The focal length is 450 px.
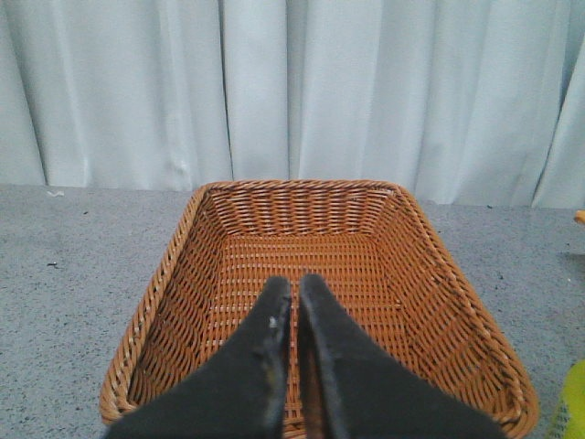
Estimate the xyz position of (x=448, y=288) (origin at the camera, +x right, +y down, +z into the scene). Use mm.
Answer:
(120, 68, 351)

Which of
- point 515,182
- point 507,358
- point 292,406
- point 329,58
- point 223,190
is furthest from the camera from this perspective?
point 515,182

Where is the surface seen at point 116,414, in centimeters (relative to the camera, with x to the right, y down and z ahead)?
(-9.0, 10.9, 23.2)

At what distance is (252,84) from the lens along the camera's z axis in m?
0.58

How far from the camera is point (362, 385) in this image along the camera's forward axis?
63 millimetres

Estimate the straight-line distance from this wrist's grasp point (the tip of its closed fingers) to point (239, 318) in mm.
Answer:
284

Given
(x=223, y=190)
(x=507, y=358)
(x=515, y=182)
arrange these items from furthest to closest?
(x=515, y=182) > (x=223, y=190) > (x=507, y=358)

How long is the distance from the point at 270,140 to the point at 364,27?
0.19 meters

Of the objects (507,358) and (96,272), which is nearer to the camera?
(507,358)

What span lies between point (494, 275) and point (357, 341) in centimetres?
45.6

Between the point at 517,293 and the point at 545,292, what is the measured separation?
2.9 centimetres

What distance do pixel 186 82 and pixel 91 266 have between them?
25.5 centimetres

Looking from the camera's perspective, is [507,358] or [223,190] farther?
[223,190]

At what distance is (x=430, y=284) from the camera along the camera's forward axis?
0.38 metres

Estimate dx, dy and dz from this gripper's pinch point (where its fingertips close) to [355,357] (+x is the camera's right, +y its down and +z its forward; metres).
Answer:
(0.010, -0.008, -0.044)

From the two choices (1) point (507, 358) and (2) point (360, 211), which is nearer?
(1) point (507, 358)

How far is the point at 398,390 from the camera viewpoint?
0.201ft

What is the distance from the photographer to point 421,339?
355 millimetres

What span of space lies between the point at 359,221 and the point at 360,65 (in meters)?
0.20

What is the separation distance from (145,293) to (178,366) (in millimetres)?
57

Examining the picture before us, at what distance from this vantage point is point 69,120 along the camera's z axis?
0.64 m

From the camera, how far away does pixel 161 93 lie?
605 mm

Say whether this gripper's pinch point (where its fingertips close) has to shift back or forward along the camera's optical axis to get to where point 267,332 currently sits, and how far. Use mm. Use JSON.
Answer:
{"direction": "back", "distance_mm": 36}

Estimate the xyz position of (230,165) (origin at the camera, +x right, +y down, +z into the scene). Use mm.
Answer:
(-89, -50, 641)

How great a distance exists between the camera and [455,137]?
0.62m

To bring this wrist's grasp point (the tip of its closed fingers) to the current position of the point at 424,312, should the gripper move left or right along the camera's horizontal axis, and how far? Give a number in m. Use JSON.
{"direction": "right", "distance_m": 0.107}

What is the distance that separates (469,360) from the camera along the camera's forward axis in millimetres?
301
